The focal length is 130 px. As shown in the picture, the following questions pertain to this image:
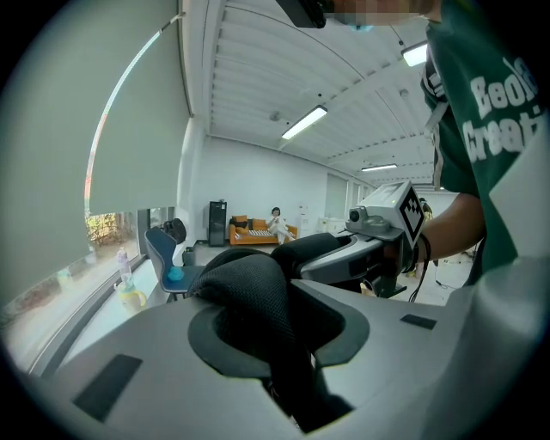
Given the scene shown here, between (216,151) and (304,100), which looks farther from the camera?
(216,151)

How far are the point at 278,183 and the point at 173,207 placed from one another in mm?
3110

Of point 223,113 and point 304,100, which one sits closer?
point 304,100

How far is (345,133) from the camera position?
2851 mm

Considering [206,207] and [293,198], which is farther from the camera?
[293,198]

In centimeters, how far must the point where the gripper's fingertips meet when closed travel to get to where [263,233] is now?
348.0

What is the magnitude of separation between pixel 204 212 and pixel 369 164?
19.863 ft

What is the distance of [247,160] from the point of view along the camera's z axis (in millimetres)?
3738

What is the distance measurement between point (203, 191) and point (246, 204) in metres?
1.286

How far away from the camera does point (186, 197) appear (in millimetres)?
2156

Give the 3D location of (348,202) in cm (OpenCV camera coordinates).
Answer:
(338.1, -64.2, 555.2)

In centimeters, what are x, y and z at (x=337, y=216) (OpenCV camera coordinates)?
(271.7, 3.5, 540.2)

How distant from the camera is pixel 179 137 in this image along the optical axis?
167.4 cm

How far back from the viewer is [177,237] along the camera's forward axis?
5.895 feet

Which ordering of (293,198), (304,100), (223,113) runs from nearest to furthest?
1. (304,100)
2. (223,113)
3. (293,198)

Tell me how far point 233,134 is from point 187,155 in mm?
1802

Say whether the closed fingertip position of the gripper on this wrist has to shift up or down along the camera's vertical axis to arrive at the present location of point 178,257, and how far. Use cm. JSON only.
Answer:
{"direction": "down", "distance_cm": 52.8}

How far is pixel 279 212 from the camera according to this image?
4.045 m

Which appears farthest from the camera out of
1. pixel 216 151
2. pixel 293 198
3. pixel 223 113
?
pixel 293 198

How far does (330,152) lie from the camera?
4.163 metres

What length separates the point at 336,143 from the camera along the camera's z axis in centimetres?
347.6

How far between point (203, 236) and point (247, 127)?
3.263 metres

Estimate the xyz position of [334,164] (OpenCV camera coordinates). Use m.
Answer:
(2.451, -2.144, 4.911)

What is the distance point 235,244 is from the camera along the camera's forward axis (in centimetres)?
316.8

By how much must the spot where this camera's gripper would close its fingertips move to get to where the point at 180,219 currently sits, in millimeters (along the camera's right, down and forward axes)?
(-1726, 8, 1926)

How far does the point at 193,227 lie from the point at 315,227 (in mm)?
4184

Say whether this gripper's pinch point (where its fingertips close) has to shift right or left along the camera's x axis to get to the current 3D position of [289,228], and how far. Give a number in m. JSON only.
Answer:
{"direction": "right", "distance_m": 0.408}
